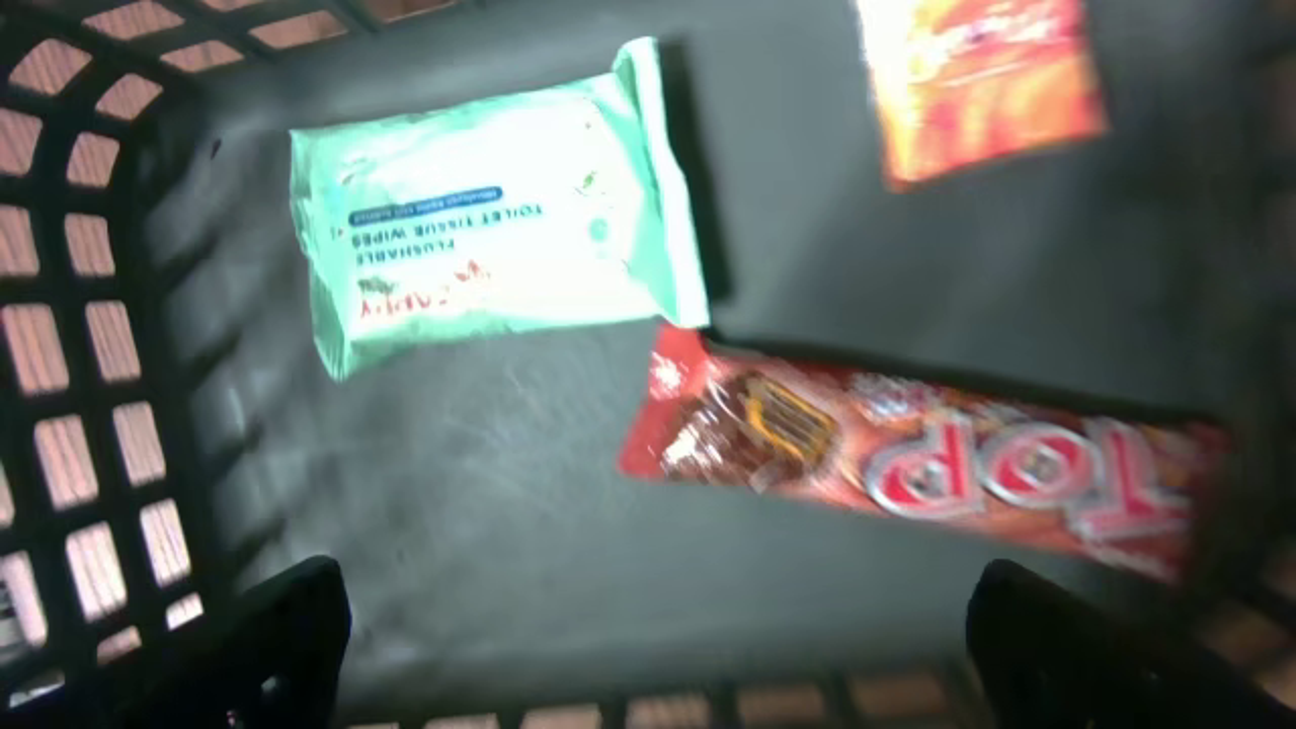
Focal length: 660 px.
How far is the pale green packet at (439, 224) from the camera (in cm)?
21.1
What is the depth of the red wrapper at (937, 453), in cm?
20.1
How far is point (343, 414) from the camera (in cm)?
24.0
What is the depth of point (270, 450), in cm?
24.4
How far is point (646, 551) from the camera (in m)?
0.228
